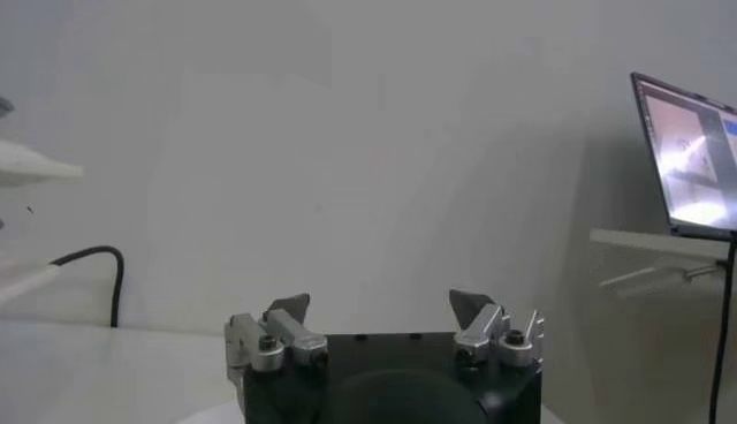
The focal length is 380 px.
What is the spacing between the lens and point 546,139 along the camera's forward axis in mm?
639

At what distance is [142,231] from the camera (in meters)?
0.467

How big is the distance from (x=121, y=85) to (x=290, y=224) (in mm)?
265

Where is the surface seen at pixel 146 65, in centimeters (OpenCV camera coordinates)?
(-27.7, -18.9, 46.3)

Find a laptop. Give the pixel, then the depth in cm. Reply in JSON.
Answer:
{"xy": [685, 154], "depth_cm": 58.4}

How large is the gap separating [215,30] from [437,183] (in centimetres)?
36.6

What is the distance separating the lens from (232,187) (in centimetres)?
49.9

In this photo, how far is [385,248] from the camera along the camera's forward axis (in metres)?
0.566

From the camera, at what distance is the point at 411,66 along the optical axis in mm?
555

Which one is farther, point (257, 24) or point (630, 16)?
point (630, 16)

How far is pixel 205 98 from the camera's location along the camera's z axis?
0.483 meters

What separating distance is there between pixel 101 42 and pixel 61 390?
0.384 meters

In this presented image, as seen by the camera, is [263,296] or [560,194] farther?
[560,194]

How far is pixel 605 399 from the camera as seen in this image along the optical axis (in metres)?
0.713

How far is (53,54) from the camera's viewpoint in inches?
17.28

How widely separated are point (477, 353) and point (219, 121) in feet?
1.492

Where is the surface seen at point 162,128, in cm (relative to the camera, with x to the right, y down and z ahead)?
(-26.2, -11.4, 47.3)
